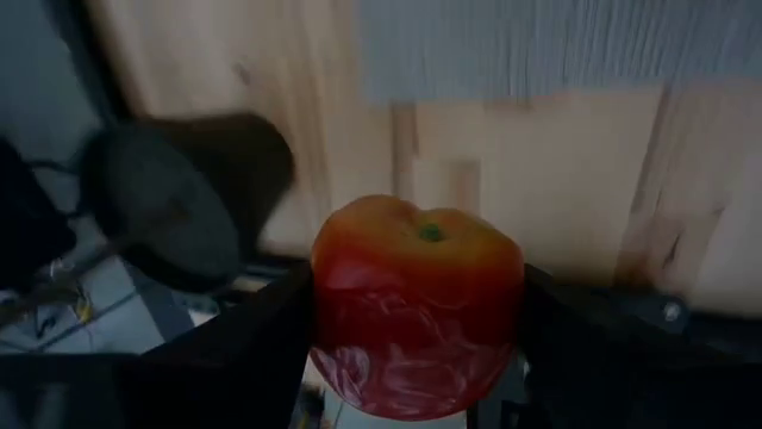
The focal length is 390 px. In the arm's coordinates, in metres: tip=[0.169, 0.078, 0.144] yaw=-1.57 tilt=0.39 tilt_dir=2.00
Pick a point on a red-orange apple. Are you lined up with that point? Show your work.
Red-orange apple: at (416, 297)
Where the gripper would land: (420, 285)
Gap right in the image ≈ 0.005 m
Gap up in the image ≈ 0.015 m (measured in the arm's xy plane; from this camera angle, the point appears below the landing spot)
Image right, in the arm's axes = (cos(yaw), sin(yaw)) = (cos(-1.57), sin(-1.57)) = (0.001, -1.000)
Image up, in the arm's axes = (-sin(yaw), cos(yaw)) = (1.000, 0.001)
Move = gap right × image right + gap up × image up = 0.005 × (0.001, -1.000) + 0.015 × (1.000, 0.001) = (0.015, -0.005) m
Target = tip + move = (0.169, 0.078) + (0.015, -0.005) = (0.184, 0.073) m
Length of the move = √(0.015² + (-0.005)²) = 0.016 m
Lined up (within 0.02 m)? 0.016 < 0.02, so yes
